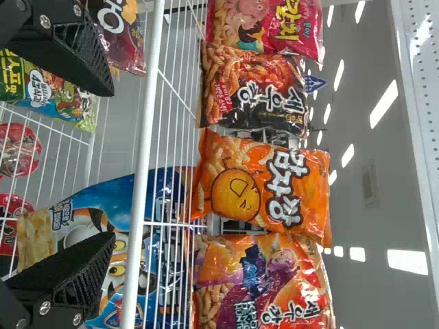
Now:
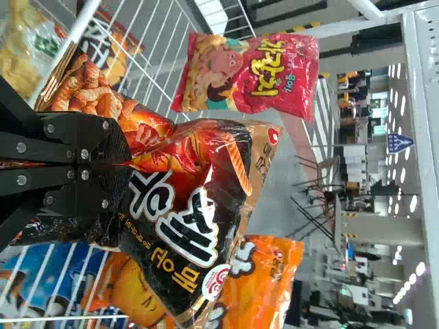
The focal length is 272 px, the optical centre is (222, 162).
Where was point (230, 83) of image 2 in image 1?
[259, 26]
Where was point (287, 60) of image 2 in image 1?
[303, 9]
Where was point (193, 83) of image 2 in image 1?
[223, 23]
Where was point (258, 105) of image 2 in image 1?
[281, 47]
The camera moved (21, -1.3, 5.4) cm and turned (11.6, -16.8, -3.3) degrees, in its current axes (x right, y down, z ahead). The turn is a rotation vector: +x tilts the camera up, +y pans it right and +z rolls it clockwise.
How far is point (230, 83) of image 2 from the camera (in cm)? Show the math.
Match in image 1: (259, 26)
Lens distortion: small
Corrected for the turn = (259, 26) rotated by (-11.6, 16.8, 3.3) degrees = (346, 86)
Shift in x = 346 - 230 = 116 px
Pixels from centre = 346 - 222 = 124 px
Depth = (focal length · move right - pixels from centre · move ahead) / shift = (272 · 21 - 124 · 5.4) / 116 = (5712 - 669.6) / 116 = 5042.4 / 116 = 43.5 cm
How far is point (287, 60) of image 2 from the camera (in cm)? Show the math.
Match in image 1: (303, 9)
Lens distortion: small
Corrected for the turn = (303, 9) rotated by (-11.6, 16.8, 3.3) degrees = (397, 67)
Shift in x = 397 - 287 = 110 px
Pixels from centre = 397 - 222 = 175 px
Depth = (focal length · move right - pixels from centre · move ahead) / shift = (272 · 21 - 175 · 5.4) / 110 = (5712 - 945) / 110 = 4767 / 110 = 43.3 cm
